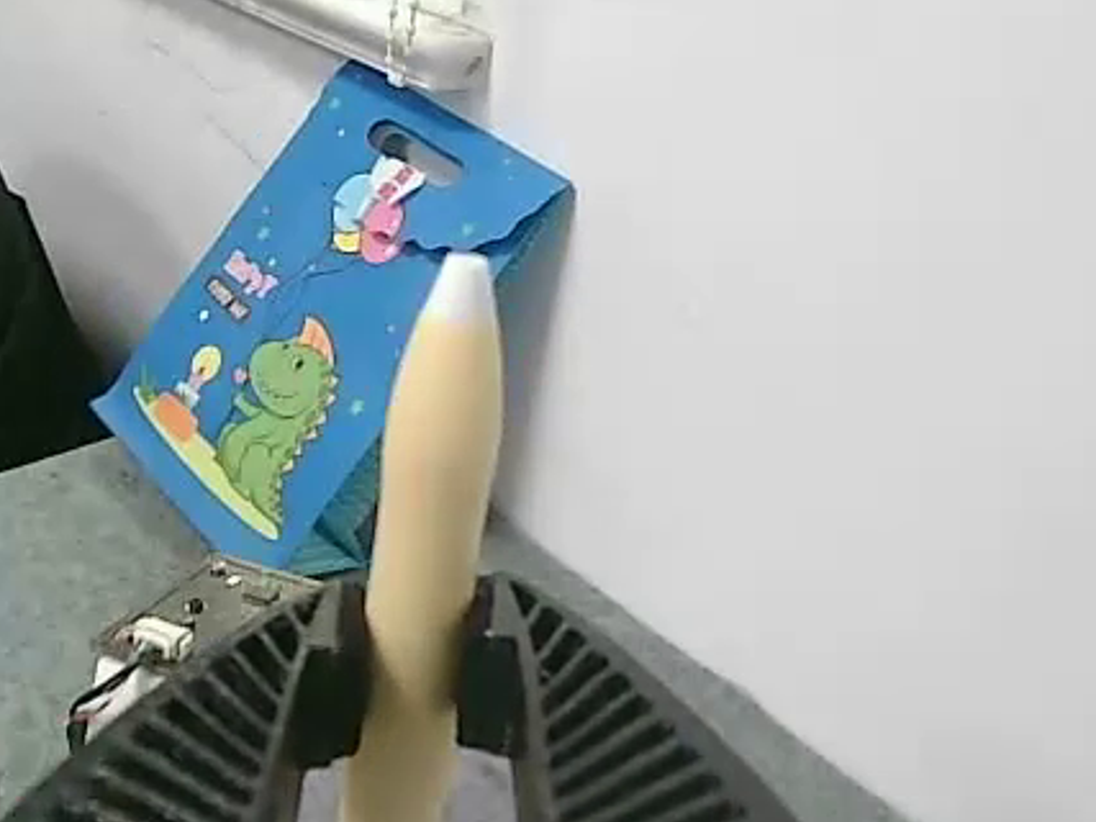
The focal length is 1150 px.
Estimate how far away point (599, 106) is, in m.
0.567
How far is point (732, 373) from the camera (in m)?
0.545
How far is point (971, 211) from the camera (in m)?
0.446
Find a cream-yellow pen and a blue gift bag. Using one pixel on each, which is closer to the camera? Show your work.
Cream-yellow pen: pixel (419, 466), depth: about 11.6 cm
Blue gift bag: pixel (327, 319), depth: about 63.6 cm
Compare the depths: 11.6 < 63.6
Answer: cream-yellow pen
